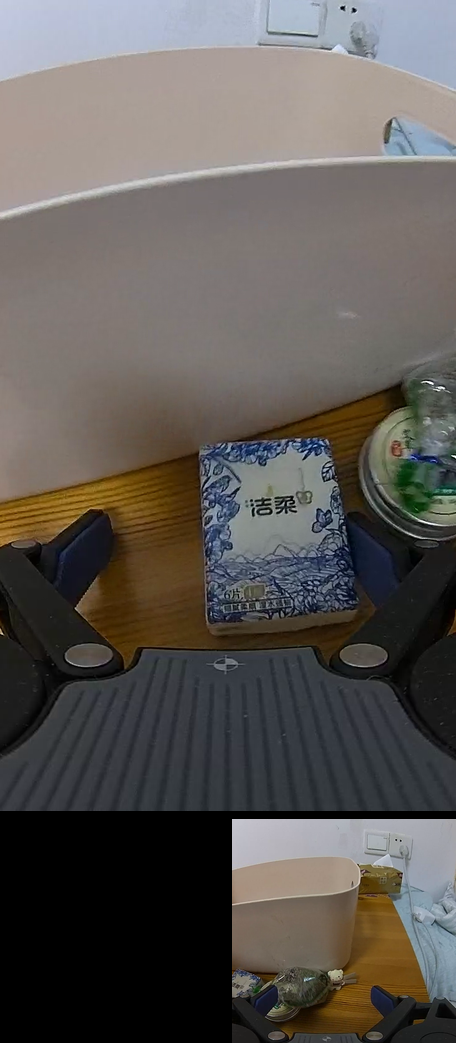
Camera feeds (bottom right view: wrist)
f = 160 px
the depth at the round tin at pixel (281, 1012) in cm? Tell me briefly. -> Close to 14.8cm.
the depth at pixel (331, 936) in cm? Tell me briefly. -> Close to 16.8cm.
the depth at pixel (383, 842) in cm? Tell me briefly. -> Close to 50.9cm.
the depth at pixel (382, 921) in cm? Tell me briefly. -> Close to 33.4cm.
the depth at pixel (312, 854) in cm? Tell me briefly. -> Close to 54.7cm.
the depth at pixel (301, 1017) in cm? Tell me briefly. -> Close to 16.5cm.
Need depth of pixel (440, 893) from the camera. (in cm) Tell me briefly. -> Around 60.3cm.
